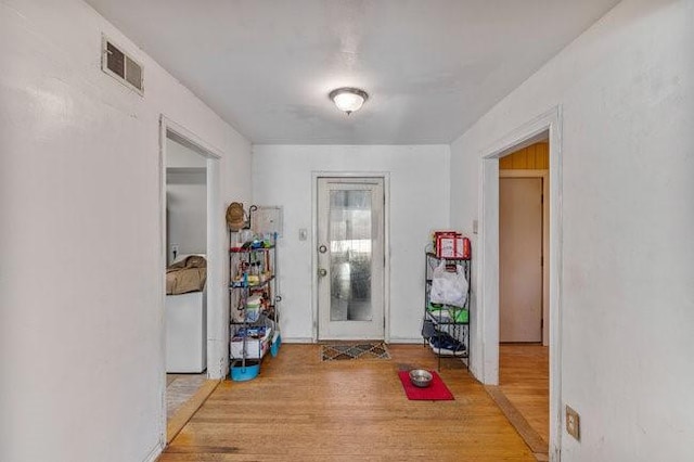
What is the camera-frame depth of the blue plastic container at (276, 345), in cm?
363.7
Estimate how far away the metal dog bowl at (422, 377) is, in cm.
295.4
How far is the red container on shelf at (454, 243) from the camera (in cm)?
334.0
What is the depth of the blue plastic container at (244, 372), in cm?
307.2
